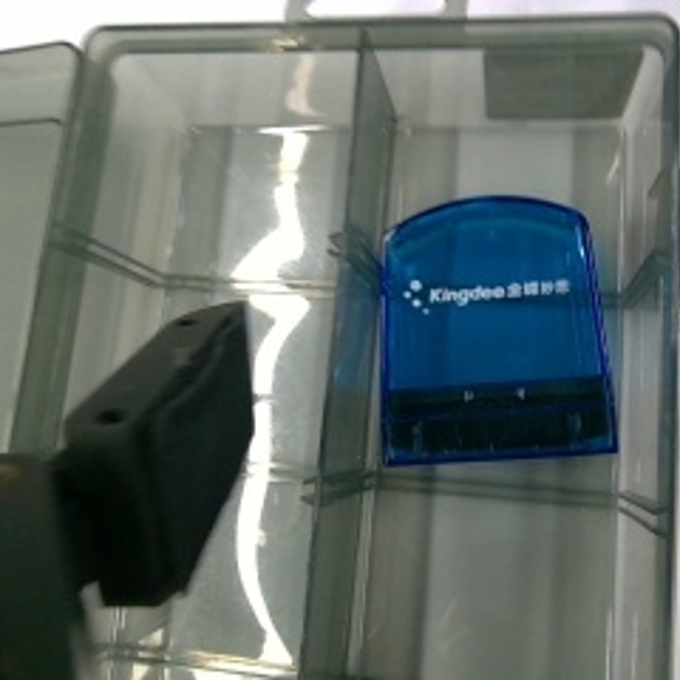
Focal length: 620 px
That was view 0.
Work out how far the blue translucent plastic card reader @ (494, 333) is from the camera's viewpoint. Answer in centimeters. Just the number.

13.4

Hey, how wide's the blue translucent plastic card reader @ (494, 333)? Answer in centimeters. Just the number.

4.7

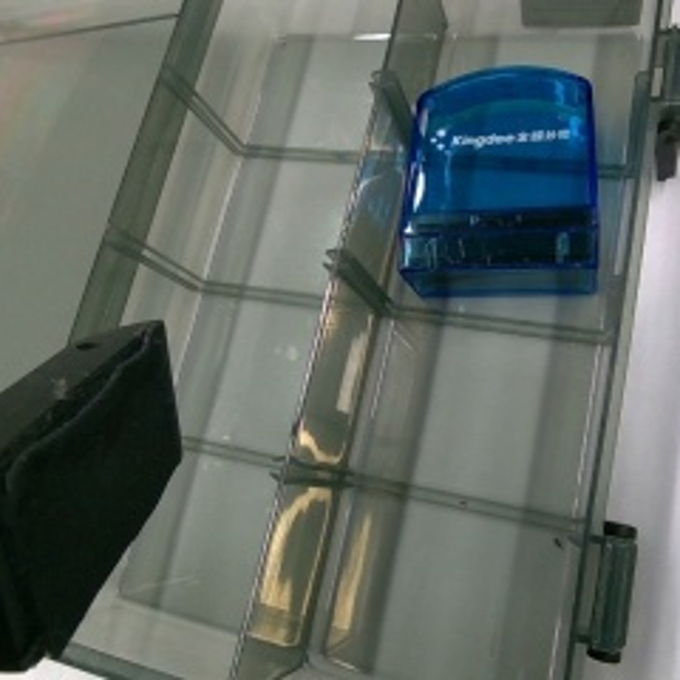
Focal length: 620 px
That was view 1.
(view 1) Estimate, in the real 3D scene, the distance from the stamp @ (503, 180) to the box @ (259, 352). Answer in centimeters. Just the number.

8.8

